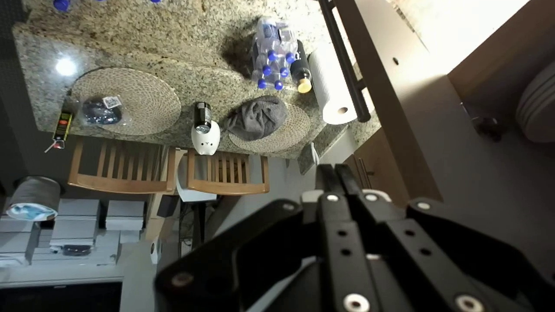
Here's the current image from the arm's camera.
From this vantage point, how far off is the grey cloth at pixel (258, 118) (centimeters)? The grey cloth at pixel (258, 118) sits about 130.4 cm away.
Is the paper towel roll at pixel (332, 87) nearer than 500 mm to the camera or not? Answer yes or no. no
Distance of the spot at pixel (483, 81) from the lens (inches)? Approximately 21.9 in.
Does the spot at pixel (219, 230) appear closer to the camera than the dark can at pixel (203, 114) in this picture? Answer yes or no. no
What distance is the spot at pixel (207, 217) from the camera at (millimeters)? The camera is 3312 mm from the spot at pixel (207, 217).
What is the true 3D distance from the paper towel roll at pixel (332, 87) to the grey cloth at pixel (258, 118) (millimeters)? It comes to 331 mm.
